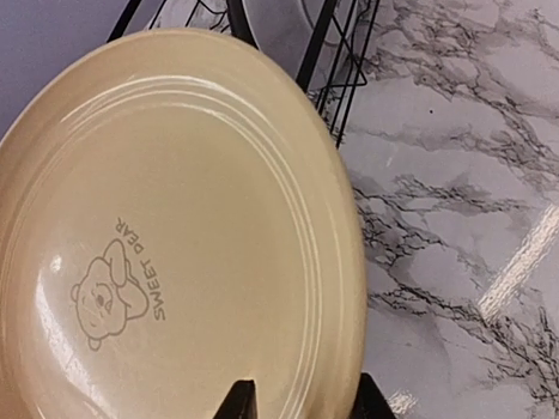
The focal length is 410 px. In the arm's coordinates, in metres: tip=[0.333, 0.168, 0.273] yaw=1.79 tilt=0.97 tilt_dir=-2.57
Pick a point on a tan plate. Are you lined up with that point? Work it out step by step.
Tan plate: at (162, 249)
Spot straight below the gripper: (308, 392)
Gap right in the picture ~ -0.056 m
Gap up in the picture ~ 0.045 m
Picture right, in the arm's axes = (cos(yaw), sin(yaw)) = (cos(1.79), sin(1.79)) = (-0.217, 0.976)
Picture up, in the arm's axes = (-sin(yaw), cos(yaw)) = (-0.976, -0.217)
Move = gap right * picture right + gap up * picture up = -0.056 * (-0.217, 0.976) + 0.045 * (-0.976, -0.217) = (-0.032, -0.064) m
New position = tip + move = (0.333, 0.168) + (-0.032, -0.064) = (0.301, 0.104) m
Length of the move = sqrt((-0.032)**2 + (-0.064)**2) = 0.072 m
Lined up (within 0.02 m)? 0.072 >= 0.02, so no
